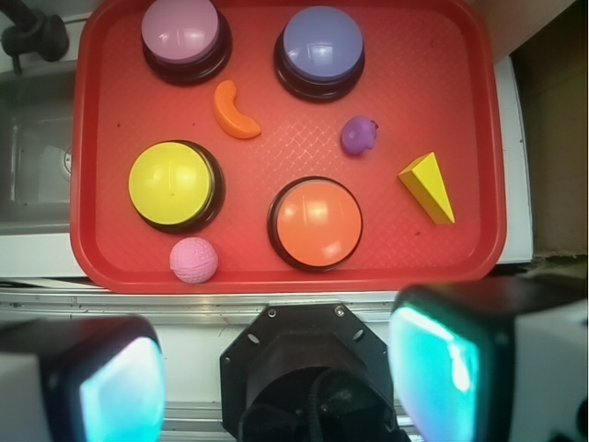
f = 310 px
the crescent located at [235, 110] z distance from camera (cm): 28
point [546, 144] z distance from camera (cm): 28
point [249, 191] z distance from camera (cm): 28
point [159, 315] z distance from camera (cm): 28
point [318, 154] z distance from camera (cm): 29
point [383, 220] z distance from camera (cm): 28
depth at point [321, 118] (cm): 29
point [232, 133] observed depth (cm): 28
